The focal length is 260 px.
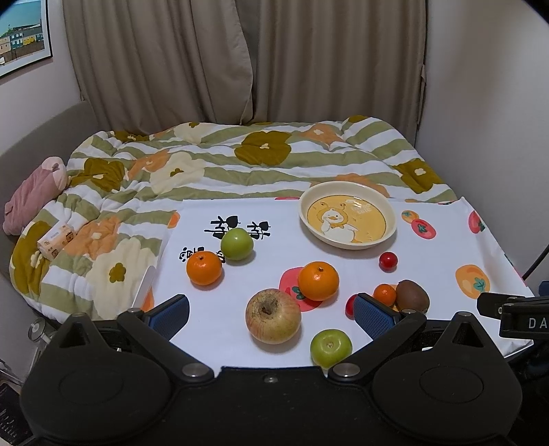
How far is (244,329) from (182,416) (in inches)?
12.64

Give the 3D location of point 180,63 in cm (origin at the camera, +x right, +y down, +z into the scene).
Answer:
(-50.9, -98.4, 112.9)

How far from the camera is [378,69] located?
1.173 m

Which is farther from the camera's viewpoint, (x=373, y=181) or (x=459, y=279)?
(x=373, y=181)

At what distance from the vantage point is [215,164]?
103.8cm

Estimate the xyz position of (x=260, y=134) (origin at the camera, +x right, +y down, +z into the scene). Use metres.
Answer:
(-0.051, -0.502, 1.166)

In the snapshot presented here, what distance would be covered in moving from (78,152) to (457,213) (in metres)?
1.630

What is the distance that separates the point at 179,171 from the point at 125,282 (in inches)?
22.46

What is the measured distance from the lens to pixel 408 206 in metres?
0.542

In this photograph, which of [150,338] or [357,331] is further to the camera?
[357,331]

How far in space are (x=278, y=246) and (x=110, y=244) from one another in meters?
0.640

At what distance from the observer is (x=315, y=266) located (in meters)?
0.367

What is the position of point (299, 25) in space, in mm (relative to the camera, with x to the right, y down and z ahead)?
(153, -1135, 1010)

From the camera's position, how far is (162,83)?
3.976 feet

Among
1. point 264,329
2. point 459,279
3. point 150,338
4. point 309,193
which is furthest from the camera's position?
point 309,193

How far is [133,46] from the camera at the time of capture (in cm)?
103.8

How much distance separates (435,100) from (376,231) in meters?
1.204

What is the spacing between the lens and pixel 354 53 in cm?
111.2

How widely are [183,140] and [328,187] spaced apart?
1.083 metres

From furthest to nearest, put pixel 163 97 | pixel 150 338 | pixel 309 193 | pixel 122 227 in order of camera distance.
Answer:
pixel 163 97 → pixel 122 227 → pixel 309 193 → pixel 150 338

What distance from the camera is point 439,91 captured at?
1011mm

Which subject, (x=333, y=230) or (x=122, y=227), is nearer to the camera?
(x=333, y=230)

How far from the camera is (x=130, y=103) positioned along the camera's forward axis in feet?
4.241
